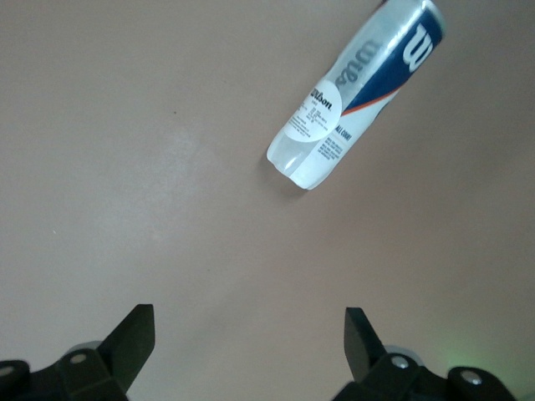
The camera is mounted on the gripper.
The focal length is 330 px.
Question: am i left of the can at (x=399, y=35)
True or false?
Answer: True.

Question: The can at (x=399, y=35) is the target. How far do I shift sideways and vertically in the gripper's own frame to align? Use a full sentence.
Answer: To line the gripper up with the can at (x=399, y=35) in its own frame, it should move 5.2 inches right and 8.2 inches up.

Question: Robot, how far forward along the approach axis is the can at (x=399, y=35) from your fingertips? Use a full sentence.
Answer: To be level with the can at (x=399, y=35), the gripper must still advance 6.3 inches.

